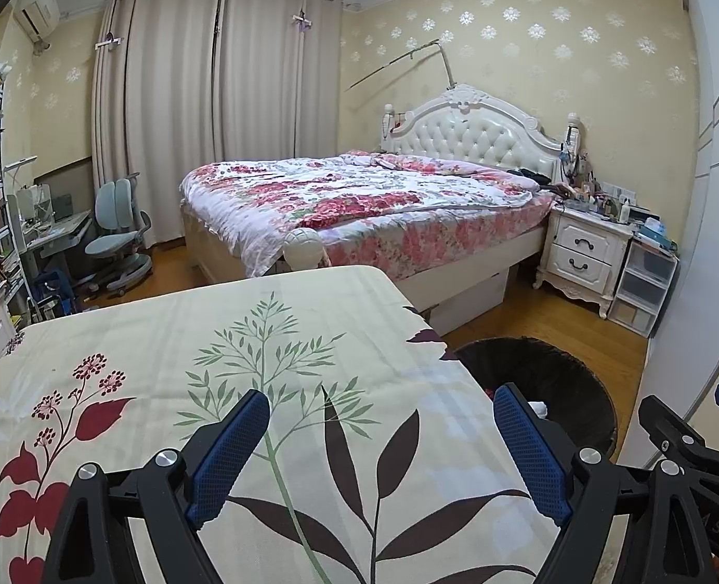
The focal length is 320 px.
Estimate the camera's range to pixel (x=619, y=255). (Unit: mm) 1355 millimetres.
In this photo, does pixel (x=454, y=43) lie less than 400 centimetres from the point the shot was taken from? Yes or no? Yes.
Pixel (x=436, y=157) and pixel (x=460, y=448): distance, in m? 2.725 metres.
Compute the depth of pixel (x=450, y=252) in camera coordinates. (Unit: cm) 114.0 centimetres.
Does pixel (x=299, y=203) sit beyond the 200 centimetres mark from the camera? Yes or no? No.
